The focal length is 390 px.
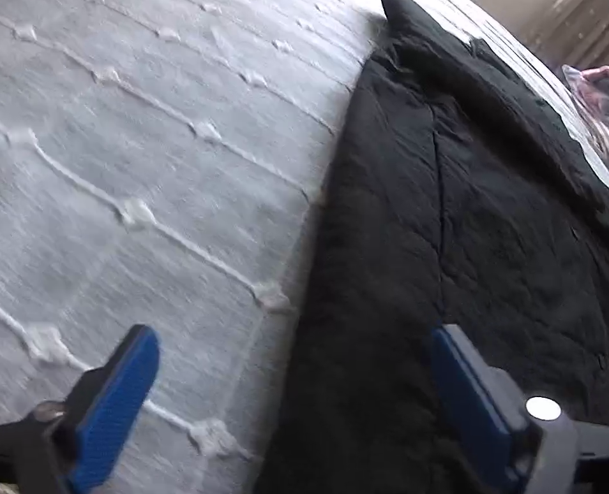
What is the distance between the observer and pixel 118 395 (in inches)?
3.26

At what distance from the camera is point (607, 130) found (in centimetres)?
94.0

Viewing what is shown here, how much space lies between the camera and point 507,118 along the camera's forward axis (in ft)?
1.219

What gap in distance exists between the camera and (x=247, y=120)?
231 mm

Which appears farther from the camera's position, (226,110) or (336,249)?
(226,110)

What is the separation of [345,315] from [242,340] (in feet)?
0.145

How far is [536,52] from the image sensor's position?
1894 millimetres

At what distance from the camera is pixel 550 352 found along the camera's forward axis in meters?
0.232

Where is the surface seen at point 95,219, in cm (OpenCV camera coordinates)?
(-9.0, -1.1, 15.3)

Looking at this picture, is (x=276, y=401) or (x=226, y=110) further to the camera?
(x=226, y=110)

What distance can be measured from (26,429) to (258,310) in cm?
11.9

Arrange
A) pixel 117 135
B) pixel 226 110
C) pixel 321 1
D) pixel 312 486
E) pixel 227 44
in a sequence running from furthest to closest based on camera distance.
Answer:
pixel 321 1 > pixel 227 44 > pixel 226 110 > pixel 117 135 > pixel 312 486

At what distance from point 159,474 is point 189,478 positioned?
0.037ft

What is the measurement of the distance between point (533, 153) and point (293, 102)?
0.296 m

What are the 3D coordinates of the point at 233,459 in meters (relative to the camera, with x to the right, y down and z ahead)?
(-0.026, 0.081, 0.132)

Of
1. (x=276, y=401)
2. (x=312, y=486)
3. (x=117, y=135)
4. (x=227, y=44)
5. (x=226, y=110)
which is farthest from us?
(x=227, y=44)

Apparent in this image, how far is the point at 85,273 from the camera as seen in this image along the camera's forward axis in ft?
0.459

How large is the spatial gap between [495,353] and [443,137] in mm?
182

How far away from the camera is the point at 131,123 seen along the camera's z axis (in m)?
0.188

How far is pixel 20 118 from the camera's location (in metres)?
0.152

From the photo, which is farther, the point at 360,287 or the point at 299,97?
the point at 299,97

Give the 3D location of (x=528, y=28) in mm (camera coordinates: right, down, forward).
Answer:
(1429, -1354, 1909)

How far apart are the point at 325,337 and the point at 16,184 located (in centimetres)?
14.7
